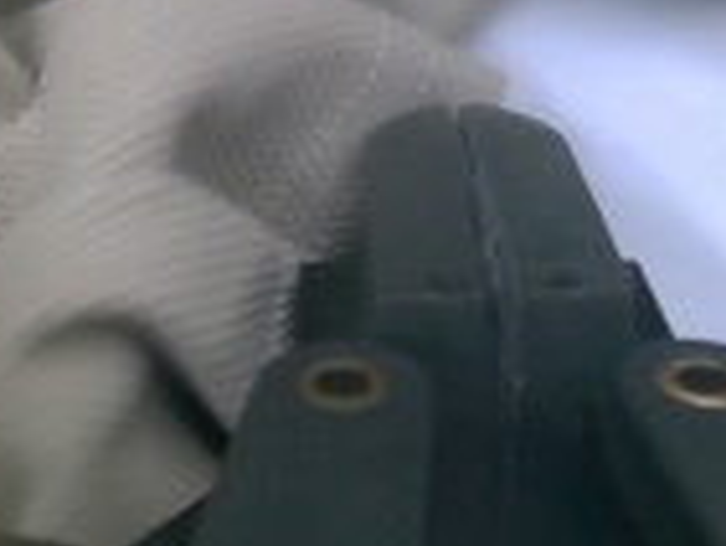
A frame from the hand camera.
Operator: How far is the spot at 105,167 located from the spot at 471,213? Give it in inches. Tell me briefly.
Robot: Approximately 1.2 in.
Operator: Checking: how far is the spot at 321,141 from my camera right now? Give it in inches. Tell me briefly.
Robot: 3.9 in or so.
Operator: Give the 3D distance separating the spot at 43,105 and the spot at 79,218. Give it in inches. Tell me briefly.
Robot: The distance is about 0.6 in.
Operator: I'd like the distance from the camera to the spot at 105,167. Give it in inches. Tell me briefly.
Robot: Roughly 3.6 in.
